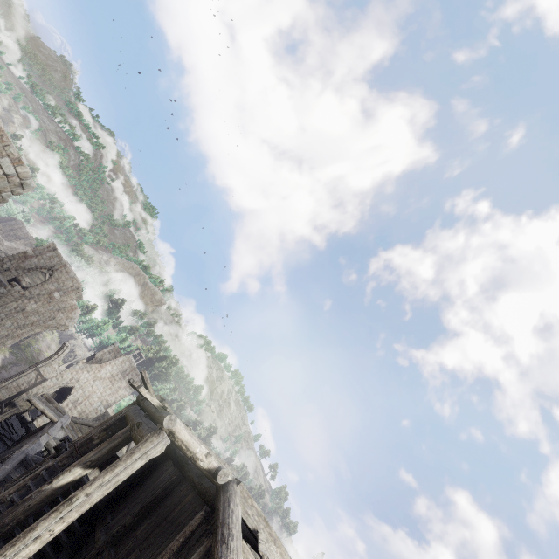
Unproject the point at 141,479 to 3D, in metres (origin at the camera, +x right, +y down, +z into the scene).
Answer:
(-4.73, 6.89, 9.60)

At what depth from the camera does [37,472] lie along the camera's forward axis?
27.2 ft

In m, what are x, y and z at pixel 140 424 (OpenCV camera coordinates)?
(-3.77, 3.93, 7.56)

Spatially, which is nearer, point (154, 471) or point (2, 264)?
point (154, 471)

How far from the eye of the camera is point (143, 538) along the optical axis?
6.74 metres

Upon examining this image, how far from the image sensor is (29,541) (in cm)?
484

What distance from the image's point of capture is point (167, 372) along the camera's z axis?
74750mm

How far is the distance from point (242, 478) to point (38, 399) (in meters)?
69.6

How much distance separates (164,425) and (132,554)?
3100mm

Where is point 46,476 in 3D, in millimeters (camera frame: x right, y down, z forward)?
(-6702, 5671, 8047)

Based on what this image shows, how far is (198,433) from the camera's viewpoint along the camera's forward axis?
62.3m

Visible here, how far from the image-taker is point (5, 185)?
11.7 metres

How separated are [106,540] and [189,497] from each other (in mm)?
2281

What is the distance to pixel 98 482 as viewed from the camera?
559 centimetres

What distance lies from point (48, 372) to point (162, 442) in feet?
103

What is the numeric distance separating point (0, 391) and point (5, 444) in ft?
37.6

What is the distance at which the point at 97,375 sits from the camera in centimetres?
3088

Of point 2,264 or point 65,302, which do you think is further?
point 65,302

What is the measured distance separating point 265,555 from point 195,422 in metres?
67.6

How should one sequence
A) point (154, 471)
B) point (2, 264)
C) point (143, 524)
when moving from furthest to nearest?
1. point (2, 264)
2. point (154, 471)
3. point (143, 524)

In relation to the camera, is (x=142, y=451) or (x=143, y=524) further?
(x=143, y=524)

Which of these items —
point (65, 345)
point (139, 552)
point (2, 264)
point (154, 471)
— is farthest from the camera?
point (65, 345)

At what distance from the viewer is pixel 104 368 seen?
3139cm
